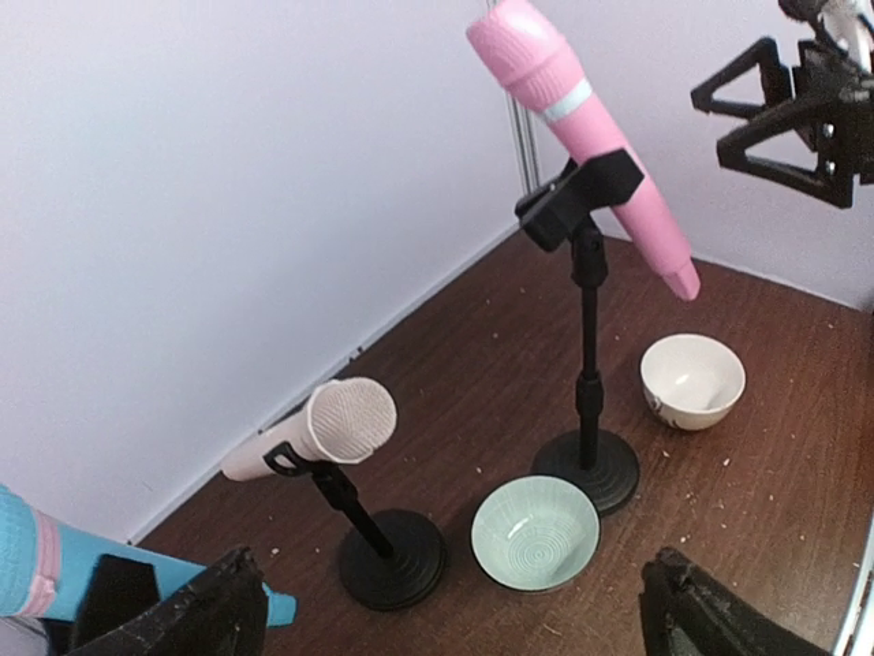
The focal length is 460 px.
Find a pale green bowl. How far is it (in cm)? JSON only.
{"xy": [536, 532], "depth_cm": 40.0}
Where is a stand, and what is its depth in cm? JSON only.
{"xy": [392, 556], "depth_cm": 41.5}
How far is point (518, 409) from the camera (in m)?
0.548
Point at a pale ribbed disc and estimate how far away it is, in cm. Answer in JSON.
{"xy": [353, 413], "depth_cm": 24.9}
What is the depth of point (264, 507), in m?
0.514
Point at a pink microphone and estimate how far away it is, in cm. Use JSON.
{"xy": [526, 53], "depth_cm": 20.0}
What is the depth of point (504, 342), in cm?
64.4
